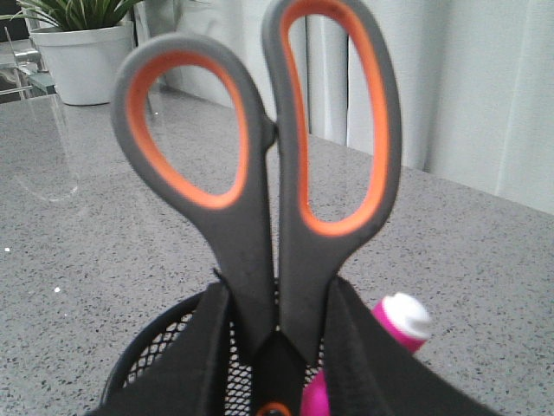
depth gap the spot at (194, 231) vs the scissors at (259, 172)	11.0 inches
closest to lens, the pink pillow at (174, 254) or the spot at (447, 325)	no pink pillow in view
